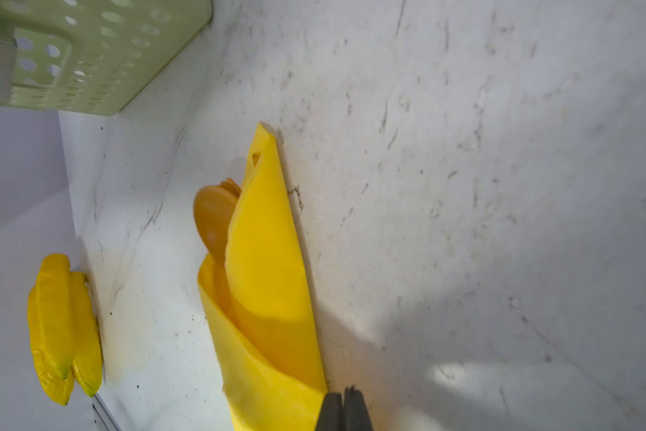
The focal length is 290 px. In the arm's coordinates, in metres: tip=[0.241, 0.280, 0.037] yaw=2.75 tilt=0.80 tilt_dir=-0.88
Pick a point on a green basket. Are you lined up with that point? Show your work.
Green basket: at (67, 48)
Where the gripper would land if lowered straight down: (373, 377)
Gap right in the picture ≈ -0.163 m
Gap up in the picture ≈ 0.138 m
Picture right, in the arm's axes = (cos(yaw), sin(yaw)) = (cos(2.75), sin(2.75)) = (-0.924, 0.382)
Picture up, in the arm's axes = (-sin(yaw), cos(yaw)) = (-0.382, -0.924)
Move = gap right · picture right + gap up · picture up = -0.163 · (-0.924, 0.382) + 0.138 · (-0.382, -0.924) = (0.098, -0.190) m
Goal = tip + move = (0.241, 0.280) + (0.098, -0.190) = (0.339, 0.090) m
Length of the move = √(0.098² + (-0.190)²) = 0.214 m
Lined up (within 0.02 m)? 0.214 ≥ 0.02, so no
